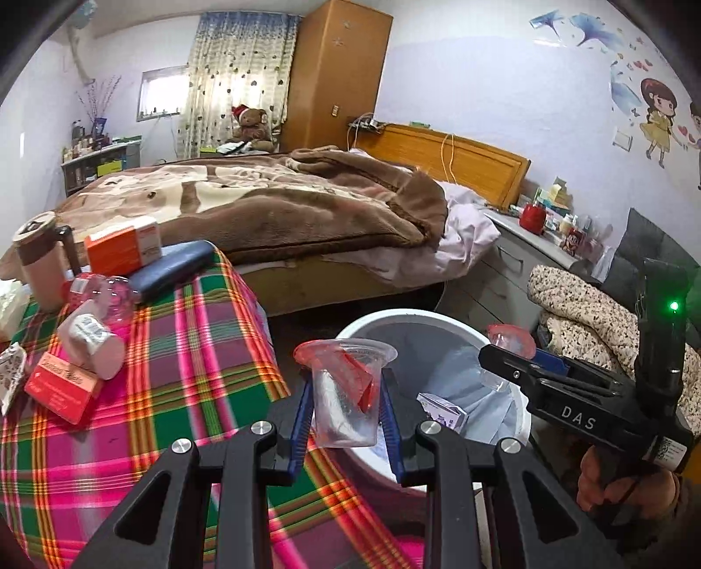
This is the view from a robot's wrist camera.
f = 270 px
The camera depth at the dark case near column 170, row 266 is 30.5 centimeters.
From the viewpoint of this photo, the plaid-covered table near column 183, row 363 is 22.4 centimeters away.
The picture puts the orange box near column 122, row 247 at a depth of 28.1 centimeters.
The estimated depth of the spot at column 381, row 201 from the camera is 96.9 centimeters.
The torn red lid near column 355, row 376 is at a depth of 11.0 centimeters.
